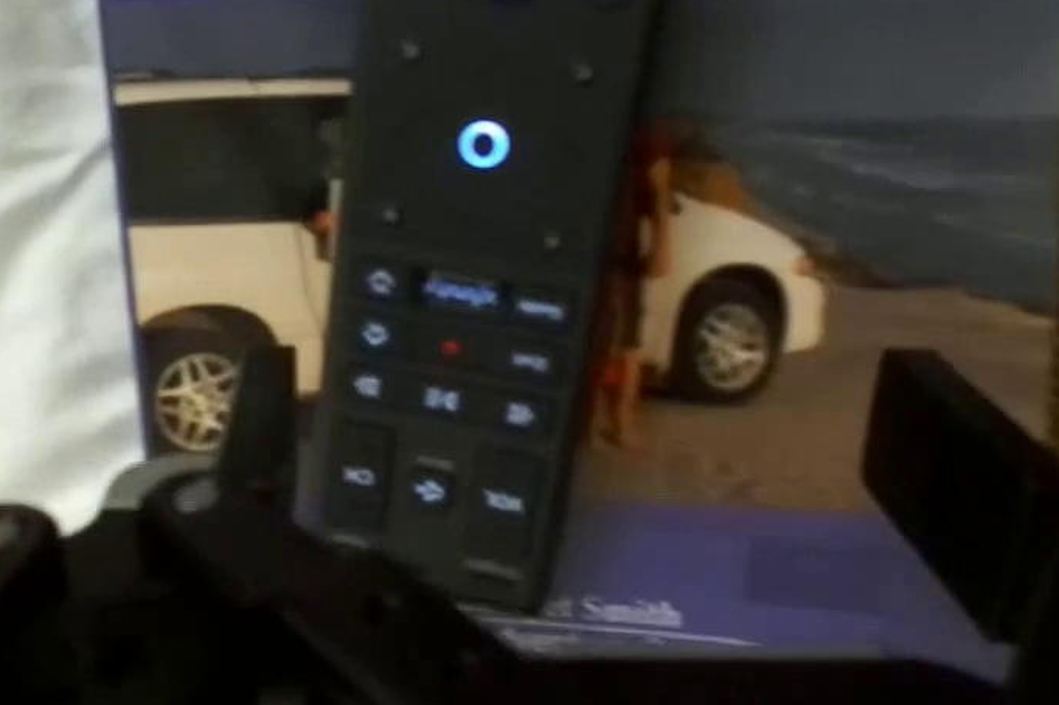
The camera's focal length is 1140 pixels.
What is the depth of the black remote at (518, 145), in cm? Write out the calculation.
Real span ≈ 4.5 cm
Opposite edges: (351, 112), (633, 168)
Span in the image = √((633 − 351)² + (168 − 112)²) = 288 px
Depth = focal length × real span ÷ span in the image = 1140 × 4.5 ÷ 288 = 17.8 cm
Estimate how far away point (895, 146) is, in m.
0.178
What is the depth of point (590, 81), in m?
0.173
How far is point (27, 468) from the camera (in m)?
0.228
